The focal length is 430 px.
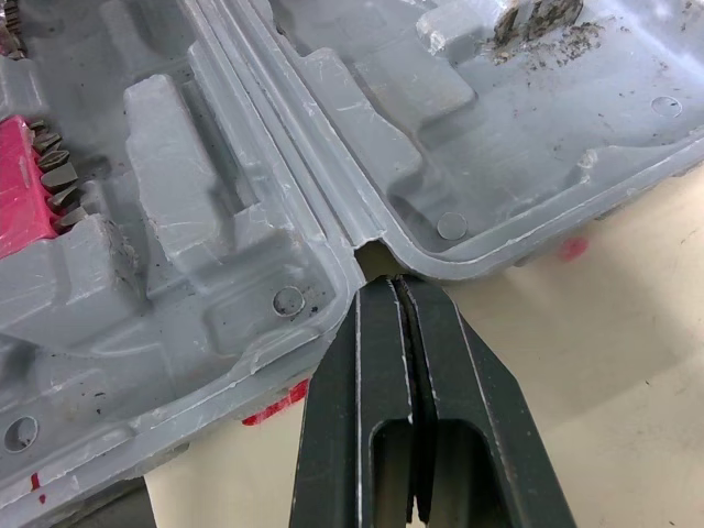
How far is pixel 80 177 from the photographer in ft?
0.425

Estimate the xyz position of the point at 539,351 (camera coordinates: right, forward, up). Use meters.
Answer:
(0.046, 0.103, -0.021)

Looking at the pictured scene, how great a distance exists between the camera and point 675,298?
105mm

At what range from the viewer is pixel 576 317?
0.346 ft

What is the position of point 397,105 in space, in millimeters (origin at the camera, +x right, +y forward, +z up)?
(13, 124, 47)

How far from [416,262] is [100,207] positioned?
90mm

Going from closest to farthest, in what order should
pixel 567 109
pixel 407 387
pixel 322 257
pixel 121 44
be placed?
pixel 407 387 → pixel 322 257 → pixel 567 109 → pixel 121 44

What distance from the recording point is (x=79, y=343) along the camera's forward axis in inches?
4.31

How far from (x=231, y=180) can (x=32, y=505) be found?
8.3 cm

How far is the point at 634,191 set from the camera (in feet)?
0.305

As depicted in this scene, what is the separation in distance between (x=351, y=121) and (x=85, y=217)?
0.075 meters

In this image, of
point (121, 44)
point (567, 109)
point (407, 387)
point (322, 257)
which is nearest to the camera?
point (407, 387)

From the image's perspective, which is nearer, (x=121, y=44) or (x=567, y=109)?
(x=567, y=109)

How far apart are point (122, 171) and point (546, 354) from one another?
130mm

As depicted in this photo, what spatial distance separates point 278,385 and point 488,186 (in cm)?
7.6

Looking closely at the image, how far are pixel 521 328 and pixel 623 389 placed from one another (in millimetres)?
26

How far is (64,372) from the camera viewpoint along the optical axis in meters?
0.110

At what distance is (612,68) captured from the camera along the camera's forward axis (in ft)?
0.423

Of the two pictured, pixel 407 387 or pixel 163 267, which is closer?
pixel 407 387

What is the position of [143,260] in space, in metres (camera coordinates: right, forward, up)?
(-0.055, 0.114, 0.002)

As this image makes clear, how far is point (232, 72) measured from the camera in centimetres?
12.1

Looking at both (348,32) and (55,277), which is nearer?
(55,277)

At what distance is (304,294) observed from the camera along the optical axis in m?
0.111
